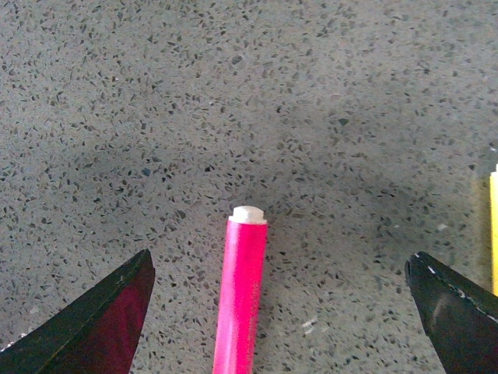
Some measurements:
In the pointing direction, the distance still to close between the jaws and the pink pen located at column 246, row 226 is 21 millimetres.
